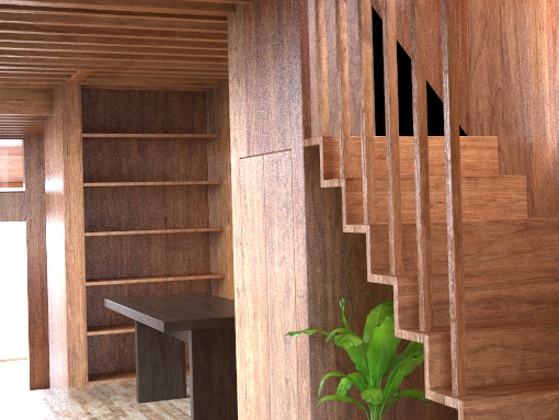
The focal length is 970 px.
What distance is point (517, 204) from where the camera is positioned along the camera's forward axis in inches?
156

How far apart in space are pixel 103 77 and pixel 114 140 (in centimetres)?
85

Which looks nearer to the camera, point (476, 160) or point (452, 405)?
point (452, 405)

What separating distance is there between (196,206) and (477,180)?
458 cm

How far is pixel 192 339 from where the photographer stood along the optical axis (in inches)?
214

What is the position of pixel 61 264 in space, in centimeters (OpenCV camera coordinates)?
(-167, 42, 759)

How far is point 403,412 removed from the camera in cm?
423

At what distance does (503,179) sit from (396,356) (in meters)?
0.85

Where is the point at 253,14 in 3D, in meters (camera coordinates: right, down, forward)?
(-0.12, -0.92, 4.60)

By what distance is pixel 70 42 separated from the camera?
18.5 ft

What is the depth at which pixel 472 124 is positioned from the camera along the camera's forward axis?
4.35 metres

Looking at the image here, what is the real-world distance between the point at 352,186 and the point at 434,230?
36 centimetres

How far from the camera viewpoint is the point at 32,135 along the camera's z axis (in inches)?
387

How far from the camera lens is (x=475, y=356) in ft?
10.4

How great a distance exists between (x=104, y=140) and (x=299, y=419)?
14.1 ft

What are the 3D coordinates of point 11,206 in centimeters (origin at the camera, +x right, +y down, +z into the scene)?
(-264, -3, 975)

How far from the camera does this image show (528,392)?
9.94 ft

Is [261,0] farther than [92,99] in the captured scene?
No

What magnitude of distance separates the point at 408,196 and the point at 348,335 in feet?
2.05

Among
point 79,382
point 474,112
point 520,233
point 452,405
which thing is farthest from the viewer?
point 79,382

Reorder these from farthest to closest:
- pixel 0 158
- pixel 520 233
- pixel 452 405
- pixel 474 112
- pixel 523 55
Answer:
pixel 0 158, pixel 474 112, pixel 523 55, pixel 520 233, pixel 452 405

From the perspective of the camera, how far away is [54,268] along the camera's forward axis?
7.99 metres

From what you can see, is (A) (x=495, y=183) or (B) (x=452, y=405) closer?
(B) (x=452, y=405)
